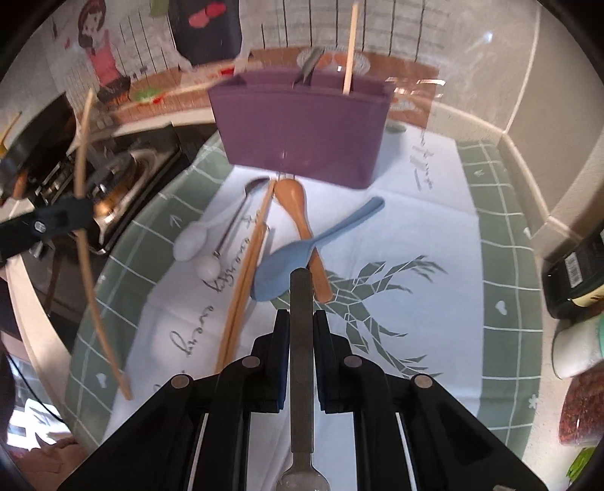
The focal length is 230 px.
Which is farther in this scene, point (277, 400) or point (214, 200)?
point (214, 200)

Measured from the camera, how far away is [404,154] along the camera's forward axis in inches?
10.60

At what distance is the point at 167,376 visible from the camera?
0.147 metres

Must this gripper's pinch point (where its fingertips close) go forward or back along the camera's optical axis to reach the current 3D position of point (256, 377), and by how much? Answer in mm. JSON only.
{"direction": "back", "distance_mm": 56}

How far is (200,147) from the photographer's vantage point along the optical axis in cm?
29.9

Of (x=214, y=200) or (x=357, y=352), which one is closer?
(x=357, y=352)

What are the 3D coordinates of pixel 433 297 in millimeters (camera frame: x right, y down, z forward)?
(112, 35, 173)

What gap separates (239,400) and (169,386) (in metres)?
0.026

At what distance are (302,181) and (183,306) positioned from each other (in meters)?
0.175

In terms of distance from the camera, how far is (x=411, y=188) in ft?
0.774

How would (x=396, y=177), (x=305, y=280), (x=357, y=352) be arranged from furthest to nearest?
(x=396, y=177), (x=357, y=352), (x=305, y=280)

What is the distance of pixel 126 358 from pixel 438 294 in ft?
0.938

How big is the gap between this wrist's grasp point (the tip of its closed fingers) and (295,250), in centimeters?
6.9

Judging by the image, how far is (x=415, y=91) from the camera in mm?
260

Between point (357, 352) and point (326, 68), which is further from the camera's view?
point (326, 68)

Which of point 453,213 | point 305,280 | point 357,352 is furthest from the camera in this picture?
point 453,213

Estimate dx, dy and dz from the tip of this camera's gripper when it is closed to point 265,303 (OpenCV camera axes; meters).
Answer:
(-0.029, 0.001, 0.051)

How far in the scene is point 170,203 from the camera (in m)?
0.223

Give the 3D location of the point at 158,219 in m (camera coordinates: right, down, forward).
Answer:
(-0.152, -0.039, 0.213)

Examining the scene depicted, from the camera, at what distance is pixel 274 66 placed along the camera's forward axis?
0.976 ft

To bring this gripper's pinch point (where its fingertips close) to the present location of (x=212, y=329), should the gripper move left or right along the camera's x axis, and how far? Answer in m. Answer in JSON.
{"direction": "left", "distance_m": 0.070}

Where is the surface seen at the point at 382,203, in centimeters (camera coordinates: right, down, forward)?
(8.2, -5.4, 22.1)

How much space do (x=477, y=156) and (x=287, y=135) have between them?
28.9 cm

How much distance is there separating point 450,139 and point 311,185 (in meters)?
0.269

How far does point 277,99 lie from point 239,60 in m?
0.260

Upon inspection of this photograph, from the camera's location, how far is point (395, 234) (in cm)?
20.6

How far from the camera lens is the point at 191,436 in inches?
1.97
